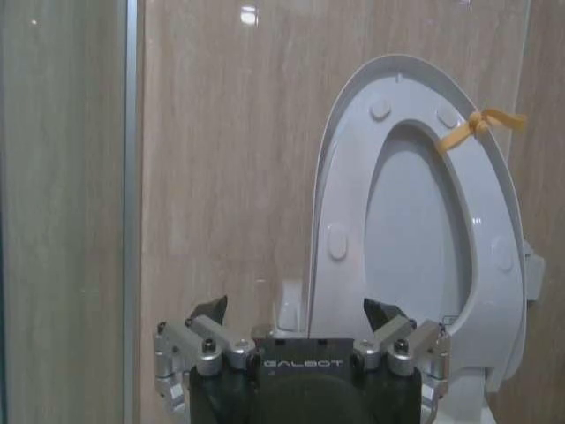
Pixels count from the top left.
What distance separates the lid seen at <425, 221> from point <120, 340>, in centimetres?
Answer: 73.1 centimetres
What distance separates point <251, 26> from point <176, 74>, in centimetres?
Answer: 21.9 centimetres
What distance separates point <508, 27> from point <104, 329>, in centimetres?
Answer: 127.8 centimetres
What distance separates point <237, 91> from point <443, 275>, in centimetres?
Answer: 58.5 centimetres
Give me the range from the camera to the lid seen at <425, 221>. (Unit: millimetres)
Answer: 525 millimetres
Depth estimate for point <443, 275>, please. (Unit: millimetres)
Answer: 529 millimetres
